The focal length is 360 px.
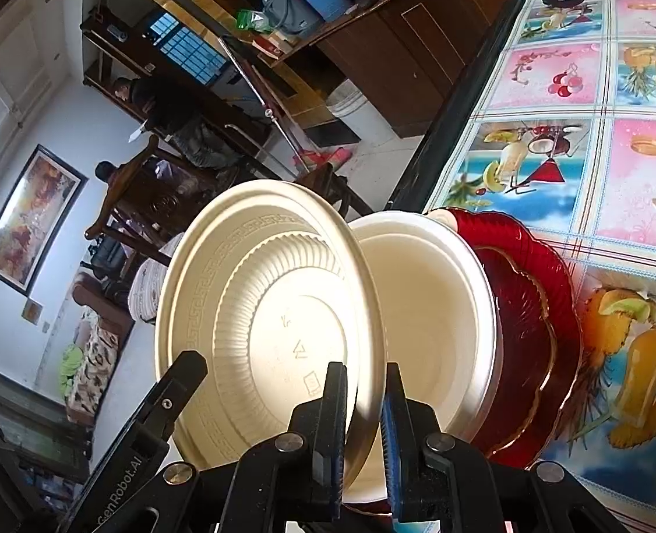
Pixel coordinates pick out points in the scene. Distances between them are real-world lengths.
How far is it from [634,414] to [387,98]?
66.08 inches

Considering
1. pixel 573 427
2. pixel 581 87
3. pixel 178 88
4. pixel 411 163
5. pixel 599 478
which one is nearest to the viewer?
pixel 599 478

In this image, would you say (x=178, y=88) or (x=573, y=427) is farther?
(x=178, y=88)

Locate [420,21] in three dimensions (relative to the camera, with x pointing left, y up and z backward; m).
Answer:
(-0.333, 0.960, -1.125)

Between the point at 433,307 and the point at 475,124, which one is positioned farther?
the point at 475,124

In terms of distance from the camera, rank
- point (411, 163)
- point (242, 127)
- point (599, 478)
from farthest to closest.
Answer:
point (242, 127) → point (411, 163) → point (599, 478)

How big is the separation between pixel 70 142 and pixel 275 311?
15.977 ft

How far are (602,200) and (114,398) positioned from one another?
409.8 cm

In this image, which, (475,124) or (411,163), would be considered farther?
(411,163)

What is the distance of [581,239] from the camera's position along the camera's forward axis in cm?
19.5

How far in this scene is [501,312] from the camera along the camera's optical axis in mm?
194

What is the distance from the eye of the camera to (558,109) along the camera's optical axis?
0.259 metres

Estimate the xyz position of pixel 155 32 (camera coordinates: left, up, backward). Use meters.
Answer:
(2.250, 2.981, -3.474)

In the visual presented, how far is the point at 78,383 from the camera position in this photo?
3355 millimetres

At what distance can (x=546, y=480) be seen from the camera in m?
0.056

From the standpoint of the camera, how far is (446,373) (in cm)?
13.6

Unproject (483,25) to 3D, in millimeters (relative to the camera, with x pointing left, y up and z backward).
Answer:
(-563, 933, -1051)

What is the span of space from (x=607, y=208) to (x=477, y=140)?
157mm

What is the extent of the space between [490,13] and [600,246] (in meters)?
1.292

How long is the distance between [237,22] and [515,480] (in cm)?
204.6

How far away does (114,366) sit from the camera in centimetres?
356.1

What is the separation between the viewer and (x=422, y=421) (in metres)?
0.086

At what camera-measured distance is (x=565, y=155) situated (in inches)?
9.16
